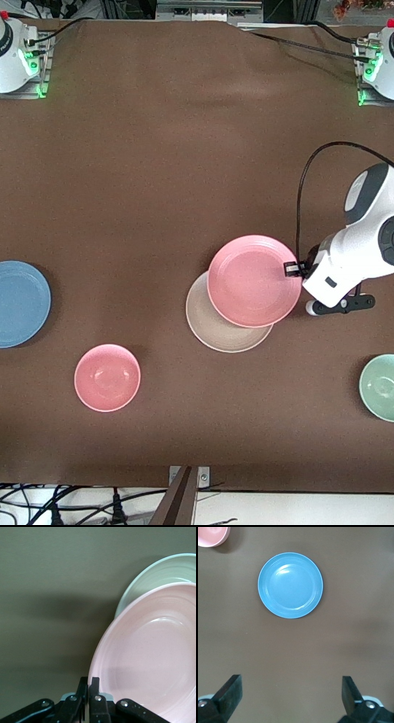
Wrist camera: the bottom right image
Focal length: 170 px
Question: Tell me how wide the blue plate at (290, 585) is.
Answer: approximately 8.0 inches

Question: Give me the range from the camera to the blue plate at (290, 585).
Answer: approximately 21.0 inches

